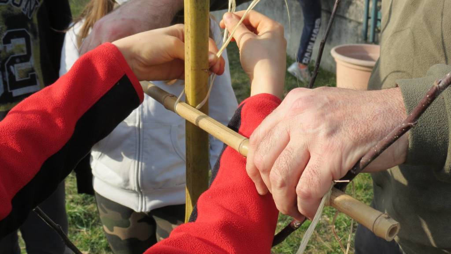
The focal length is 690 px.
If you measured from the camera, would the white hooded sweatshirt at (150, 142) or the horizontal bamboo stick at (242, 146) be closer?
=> The horizontal bamboo stick
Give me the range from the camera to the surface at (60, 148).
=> ~0.998 metres
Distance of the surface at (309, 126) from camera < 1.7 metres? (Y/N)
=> Y
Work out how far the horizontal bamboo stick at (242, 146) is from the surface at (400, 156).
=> ~0.211 metres
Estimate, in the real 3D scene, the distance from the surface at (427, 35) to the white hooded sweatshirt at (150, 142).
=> ~0.631 metres
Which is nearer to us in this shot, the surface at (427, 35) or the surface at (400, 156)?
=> The surface at (400, 156)
